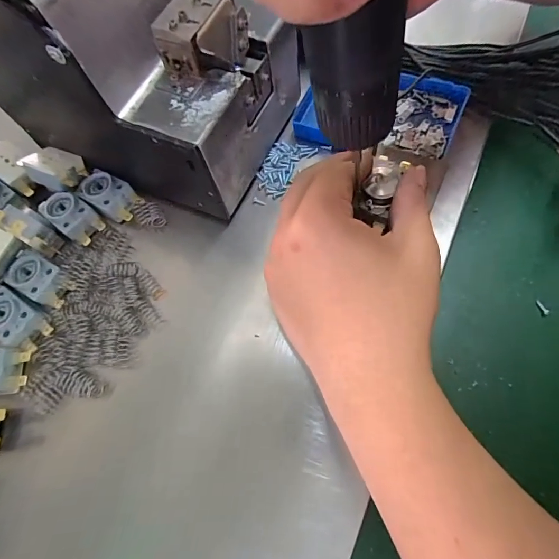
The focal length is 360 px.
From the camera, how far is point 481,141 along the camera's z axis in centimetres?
26.3

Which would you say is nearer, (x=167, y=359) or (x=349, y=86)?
(x=349, y=86)

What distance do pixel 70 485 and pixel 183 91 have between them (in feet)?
1.148

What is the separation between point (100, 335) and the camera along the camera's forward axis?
236 millimetres

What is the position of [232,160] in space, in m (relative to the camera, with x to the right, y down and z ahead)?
(-0.029, -0.075, 0.230)

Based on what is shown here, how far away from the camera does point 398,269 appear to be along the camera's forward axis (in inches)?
6.81

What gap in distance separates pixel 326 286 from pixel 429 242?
6.4 cm

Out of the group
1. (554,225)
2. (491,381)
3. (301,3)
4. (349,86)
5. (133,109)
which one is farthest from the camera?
(554,225)

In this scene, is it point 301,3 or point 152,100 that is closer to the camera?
point 301,3

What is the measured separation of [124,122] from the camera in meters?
0.204

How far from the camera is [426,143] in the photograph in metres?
0.261

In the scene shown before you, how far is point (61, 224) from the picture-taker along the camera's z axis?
0.260 meters

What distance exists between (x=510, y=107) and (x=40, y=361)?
1.201 feet

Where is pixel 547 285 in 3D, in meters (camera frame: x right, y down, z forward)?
(0.181, 0.004, 0.246)

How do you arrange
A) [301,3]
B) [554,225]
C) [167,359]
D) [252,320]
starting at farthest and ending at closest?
1. [252,320]
2. [167,359]
3. [554,225]
4. [301,3]

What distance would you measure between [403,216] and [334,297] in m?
0.067

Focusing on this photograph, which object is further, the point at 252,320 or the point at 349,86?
the point at 252,320

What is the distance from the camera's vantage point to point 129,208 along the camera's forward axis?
0.890 feet

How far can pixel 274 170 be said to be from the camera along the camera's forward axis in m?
0.274

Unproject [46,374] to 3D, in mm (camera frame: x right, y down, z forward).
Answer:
(-147, 60, 229)

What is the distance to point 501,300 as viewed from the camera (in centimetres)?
24.5

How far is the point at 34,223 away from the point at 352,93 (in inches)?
9.20

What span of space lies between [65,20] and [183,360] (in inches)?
14.15
